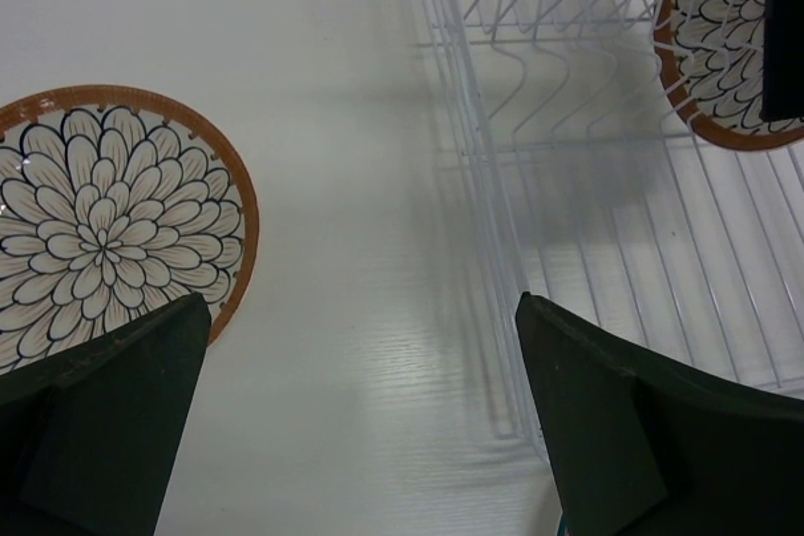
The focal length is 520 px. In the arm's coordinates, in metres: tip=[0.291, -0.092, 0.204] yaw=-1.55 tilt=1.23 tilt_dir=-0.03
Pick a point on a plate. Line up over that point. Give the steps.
Plate: at (105, 202)
Going straight down, the gripper lands at: (327, 380)
Error right in the picture ≈ -0.149 m
Error up in the picture ≈ 0.112 m
Picture right, in the arm's axes = (cos(yaw), sin(yaw)) = (cos(-1.55), sin(-1.55)) = (0.021, -1.000)
Picture up, in the arm's axes = (-sin(yaw), cos(yaw)) = (1.000, 0.021)
Move = error right × picture right + error up × picture up = -0.149 × (0.021, -1.000) + 0.112 × (1.000, 0.021) = (0.109, 0.151) m
New position = tip + move = (0.291, -0.092) + (0.109, 0.151) = (0.400, 0.059) m
Length of the move = √(0.109² + 0.151²) = 0.186 m
Lined up already (within 0.02 m)? 0.186 ≥ 0.02, so no
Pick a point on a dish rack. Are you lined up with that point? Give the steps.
Dish rack: at (663, 234)
Going straight down, the gripper lands at: (327, 380)
Error right in the picture ≈ 0.254 m
Error up in the picture ≈ 0.108 m
Picture right, in the arm's axes = (cos(yaw), sin(yaw)) = (cos(-1.55), sin(-1.55)) = (0.021, -1.000)
Picture up, in the arm's axes = (-sin(yaw), cos(yaw)) = (1.000, 0.021)
Move = error right × picture right + error up × picture up = 0.254 × (0.021, -1.000) + 0.108 × (1.000, 0.021) = (0.113, -0.252) m
New position = tip + move = (0.291, -0.092) + (0.113, -0.252) = (0.404, -0.344) m
Length of the move = √(0.113² + (-0.252)²) = 0.276 m
Lined up (within 0.02 m)? 0.276 ≥ 0.02, so no
